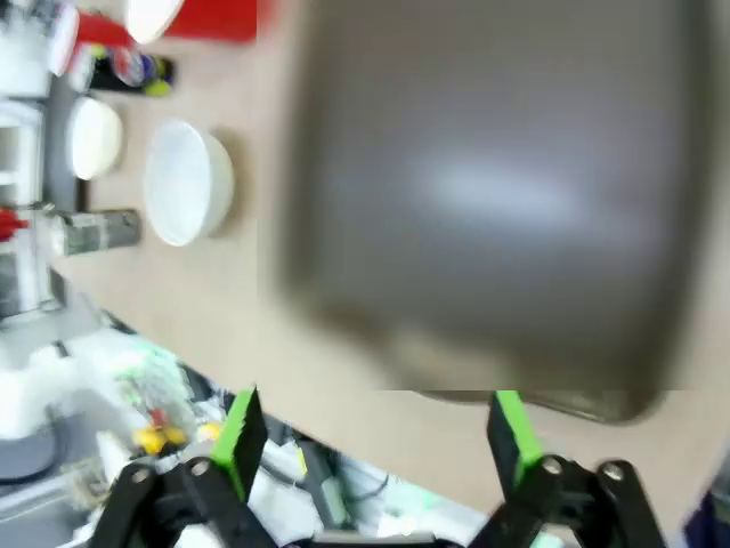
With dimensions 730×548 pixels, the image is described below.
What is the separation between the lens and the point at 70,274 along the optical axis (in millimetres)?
669

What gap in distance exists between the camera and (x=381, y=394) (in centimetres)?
32.1

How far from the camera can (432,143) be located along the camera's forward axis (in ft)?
0.86

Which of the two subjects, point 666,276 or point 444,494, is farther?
point 444,494

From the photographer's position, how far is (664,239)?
0.646ft

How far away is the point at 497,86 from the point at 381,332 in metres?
0.19

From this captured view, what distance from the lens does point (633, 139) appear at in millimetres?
197

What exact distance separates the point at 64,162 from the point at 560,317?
2.645 ft

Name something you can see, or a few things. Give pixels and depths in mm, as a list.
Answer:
- greyish bowl (188, 182): 406 mm

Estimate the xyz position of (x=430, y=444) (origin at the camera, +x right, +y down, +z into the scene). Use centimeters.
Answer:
(4.7, 12.6, 30.5)

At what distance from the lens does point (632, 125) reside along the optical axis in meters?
0.20

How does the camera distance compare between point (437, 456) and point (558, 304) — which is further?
point (437, 456)

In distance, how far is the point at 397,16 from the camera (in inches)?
10.06

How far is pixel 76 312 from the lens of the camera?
3095 mm

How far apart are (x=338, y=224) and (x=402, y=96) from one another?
107 millimetres

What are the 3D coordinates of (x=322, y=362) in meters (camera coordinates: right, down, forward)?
(-0.041, 0.068, 0.348)

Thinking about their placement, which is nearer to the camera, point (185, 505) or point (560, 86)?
point (185, 505)

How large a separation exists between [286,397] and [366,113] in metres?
0.26
